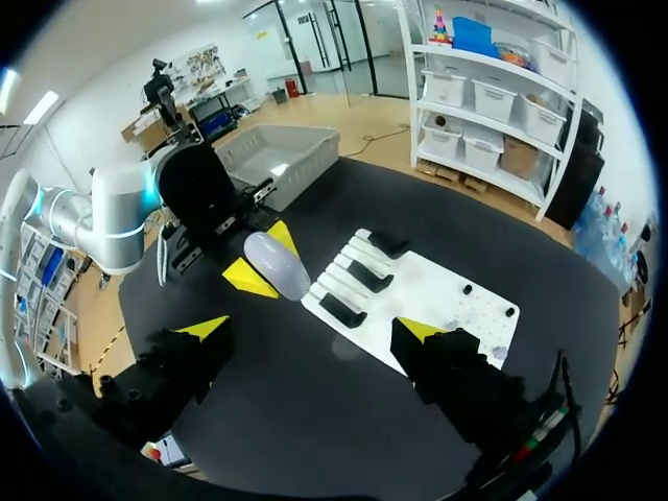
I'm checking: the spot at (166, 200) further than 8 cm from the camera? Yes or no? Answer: Yes
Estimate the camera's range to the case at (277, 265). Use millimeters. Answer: 134 mm
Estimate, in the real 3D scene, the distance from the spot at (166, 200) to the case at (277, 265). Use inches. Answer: 5.1 in
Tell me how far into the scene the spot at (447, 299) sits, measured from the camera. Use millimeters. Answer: 258 mm
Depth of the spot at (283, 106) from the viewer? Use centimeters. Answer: 339.6 cm
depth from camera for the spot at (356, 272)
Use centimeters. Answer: 29.2 cm
